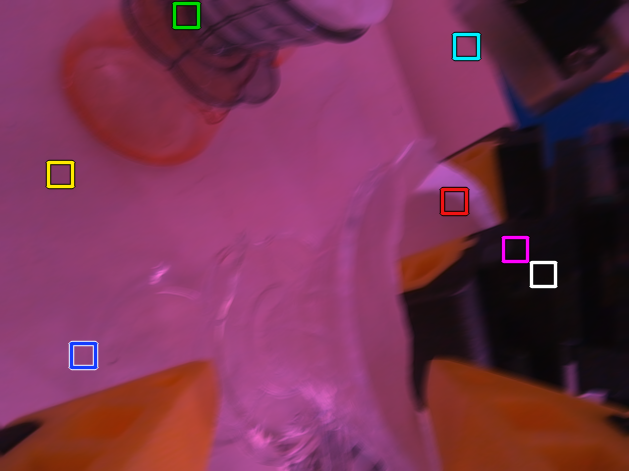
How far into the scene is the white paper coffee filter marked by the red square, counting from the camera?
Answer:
13.4 cm
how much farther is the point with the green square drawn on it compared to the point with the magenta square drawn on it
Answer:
10.8 cm
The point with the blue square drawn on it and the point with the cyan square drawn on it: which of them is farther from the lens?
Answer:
the point with the cyan square drawn on it
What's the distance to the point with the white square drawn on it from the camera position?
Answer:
8.5 cm
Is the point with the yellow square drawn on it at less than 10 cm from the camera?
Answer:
no
